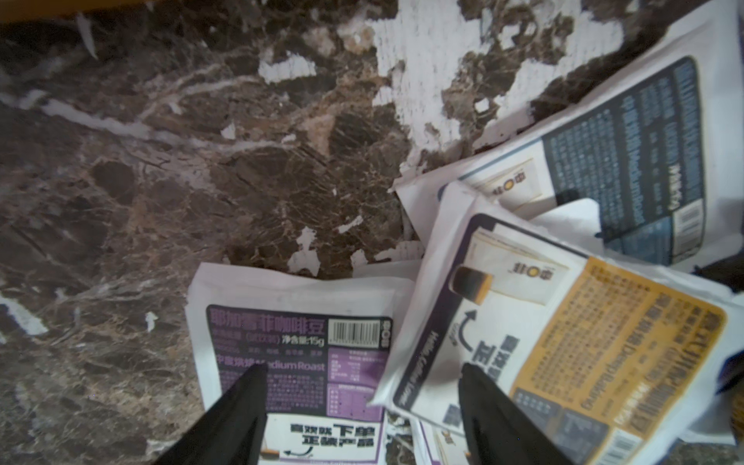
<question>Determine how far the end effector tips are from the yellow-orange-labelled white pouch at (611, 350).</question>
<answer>approx. 95 mm</answer>
